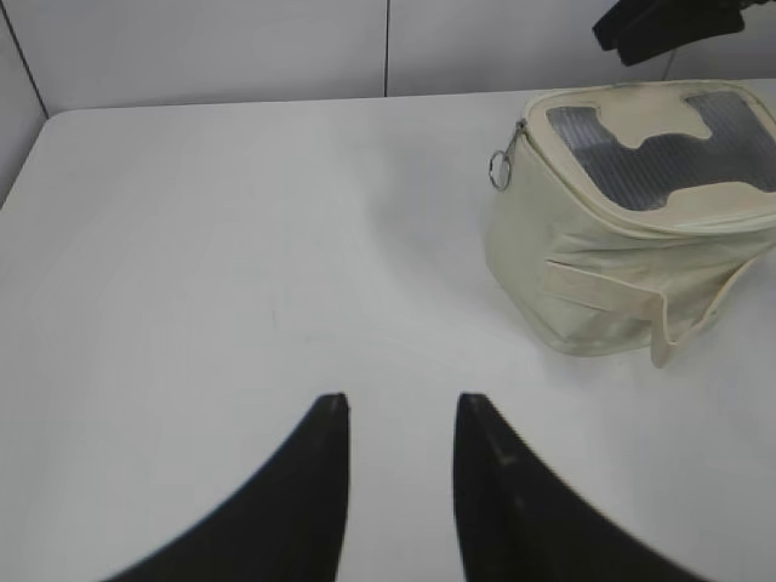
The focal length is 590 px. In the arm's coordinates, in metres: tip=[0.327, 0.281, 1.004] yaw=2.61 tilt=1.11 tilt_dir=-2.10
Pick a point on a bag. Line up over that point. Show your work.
Bag: pixel (637, 200)
Spot straight below the gripper: below the picture
Offset right in the picture ≈ 0.142 m
Offset up in the picture ≈ 0.217 m
Picture right, in the arm's axes = (cos(yaw), sin(yaw)) = (cos(2.61), sin(2.61)) = (-0.862, 0.507)
Picture up, in the arm's axes = (-sin(yaw), cos(yaw)) = (-0.507, -0.862)
Move = offset right × picture right + offset up × picture up = 0.142 × (-0.862, 0.507) + 0.217 × (-0.507, -0.862) = (-0.232, -0.115) m
New position = tip + move = (0.327, 0.281) + (-0.232, -0.115) = (0.095, 0.166) m
Distance to move = √((-0.232)² + (-0.115)²) = 0.259 m
Already lined up (within 0.02 m)? 0.259 ≥ 0.02, so no
